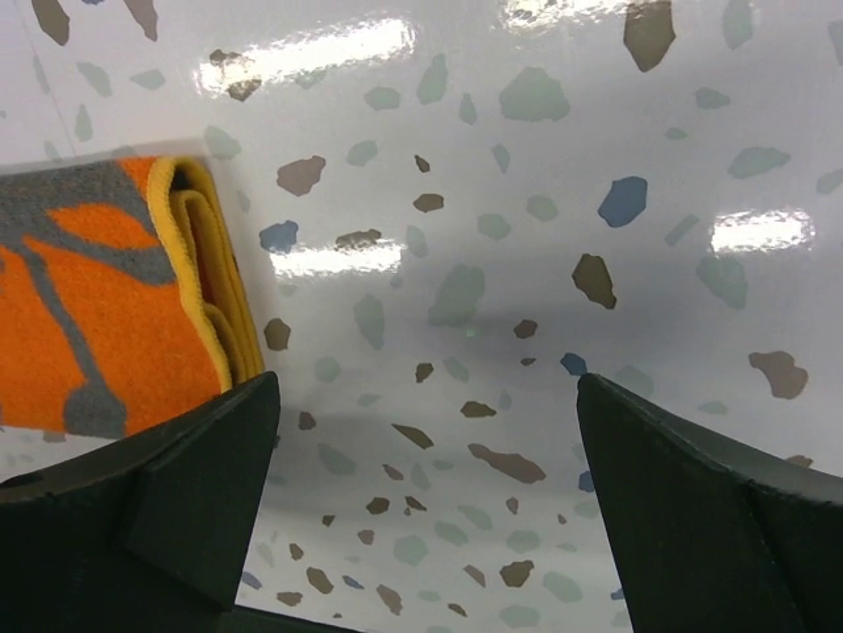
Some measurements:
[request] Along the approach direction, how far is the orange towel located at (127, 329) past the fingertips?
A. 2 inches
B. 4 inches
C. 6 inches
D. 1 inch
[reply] A.
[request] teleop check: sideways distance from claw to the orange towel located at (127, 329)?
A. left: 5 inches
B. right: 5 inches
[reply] A.
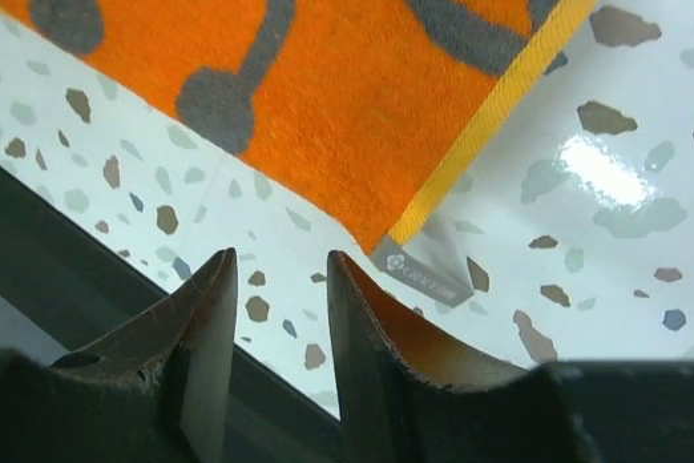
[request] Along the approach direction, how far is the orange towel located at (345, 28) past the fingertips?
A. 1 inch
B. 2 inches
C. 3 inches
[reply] C.
